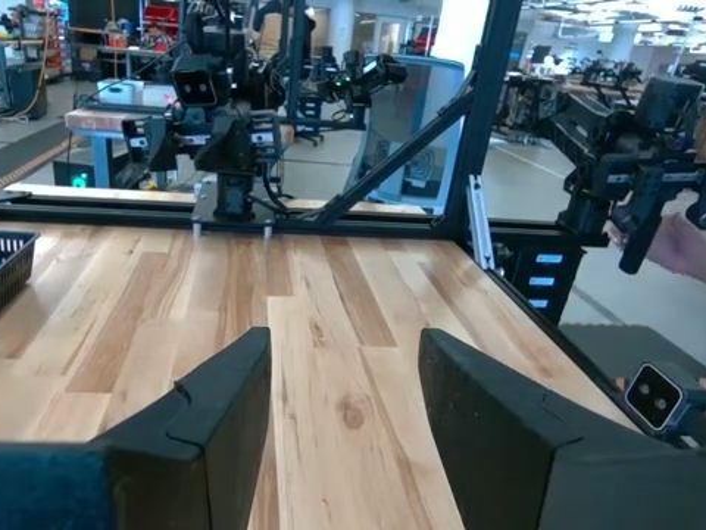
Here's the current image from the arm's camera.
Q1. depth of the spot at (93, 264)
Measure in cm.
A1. It's roughly 57.3 cm from the lens.

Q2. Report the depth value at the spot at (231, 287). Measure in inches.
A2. The spot at (231, 287) sits about 22.4 in away.

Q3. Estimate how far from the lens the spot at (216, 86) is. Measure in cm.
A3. 54.2 cm.

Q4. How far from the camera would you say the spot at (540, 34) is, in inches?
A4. Looks like 153.8 in.

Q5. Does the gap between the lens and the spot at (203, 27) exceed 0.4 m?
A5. Yes

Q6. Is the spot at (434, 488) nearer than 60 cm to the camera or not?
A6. Yes

